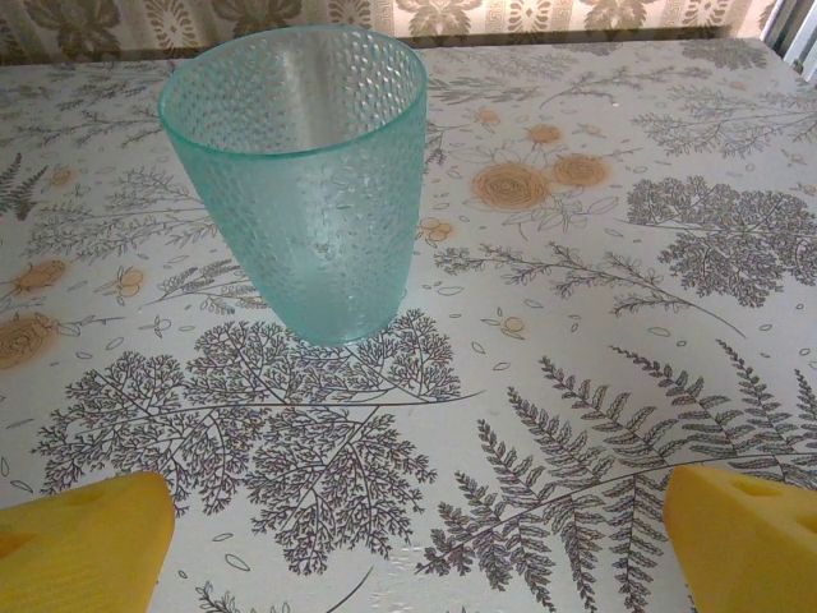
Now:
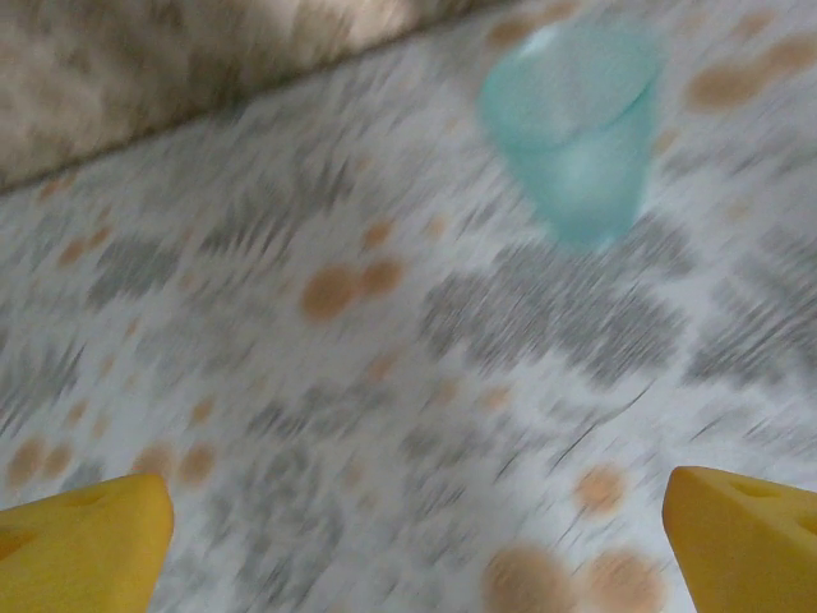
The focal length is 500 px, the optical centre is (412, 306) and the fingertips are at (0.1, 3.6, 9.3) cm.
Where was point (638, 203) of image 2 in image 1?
[399, 294]
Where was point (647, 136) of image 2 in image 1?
[415, 194]
